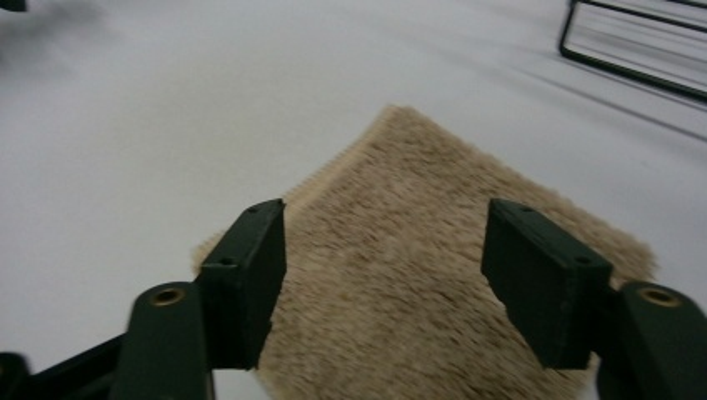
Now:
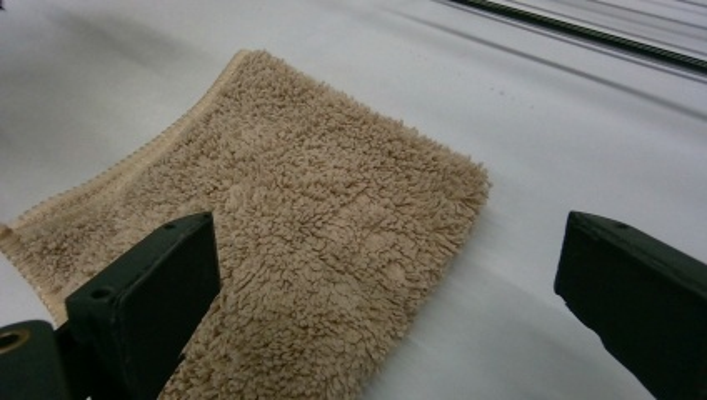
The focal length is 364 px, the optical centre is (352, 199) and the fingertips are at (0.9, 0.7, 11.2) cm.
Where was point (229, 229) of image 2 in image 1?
[392, 280]
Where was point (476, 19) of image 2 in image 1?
[607, 83]
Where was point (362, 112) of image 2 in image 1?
[514, 177]
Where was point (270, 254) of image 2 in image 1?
[435, 310]
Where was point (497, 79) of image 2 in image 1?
[640, 149]
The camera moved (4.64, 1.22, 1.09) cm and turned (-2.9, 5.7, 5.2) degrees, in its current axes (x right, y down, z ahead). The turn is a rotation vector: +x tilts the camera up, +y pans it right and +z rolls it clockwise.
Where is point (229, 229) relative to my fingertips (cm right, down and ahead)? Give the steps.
In image 1: (392, 280)
Lens distortion: small
Corrected for the turn = (392, 280) rotated by (2.9, -5.7, -5.2) degrees = (362, 258)
Shift in x = 362 - 229 = 133 px
Pixels from centre = 362 - 352 = 10 px
Depth = (focal length * move right - pixels from centre * move ahead) / shift = (364 * 4.64 - 10 * 1.09) / 133 = (1688.96 - 10.9) / 133 = 1678.06 / 133 = 12.6 cm
Right of the camera = (x - centre x) * depth / focal length = (229 - 352) * 12.6 / 364 = -4.3 cm
Down from the camera = (y - centre y) * depth / focal length = (229 - 199) * 12.6 / 364 = 1.0 cm
From the fingertips = (right, down, depth) - fingertips = (-4.3, 1.0, 12.6) - (0.9, 0.7, 11.2) = (-5.2, 0.3, 1.4) cm
Between the fingers? no
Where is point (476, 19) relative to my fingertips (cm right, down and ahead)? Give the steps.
In image 1: (607, 83)
Lens distortion: small
Corrected for the turn = (607, 83) rotated by (2.9, -5.7, -5.2) degrees = (549, 50)
Shift in x = 549 - 476 = 73 px
Pixels from centre = 549 - 352 = 197 px
Depth = (focal length * move right - pixels from centre * move ahead) / shift = (364 * 4.64 - 197 * 1.09) / 73 = (1688.96 - 214.73) / 73 = 1474.23 / 73 = 20.2 cm
Right of the camera: about 6.9 cm
Down from the camera: about -10.1 cm
From the fingertips = (right, down, depth) - fingertips = (6.9, -10.1, 20.2) - (0.9, 0.7, 11.2) = (6.0, -10.8, 9.0) cm
Between the fingers? no
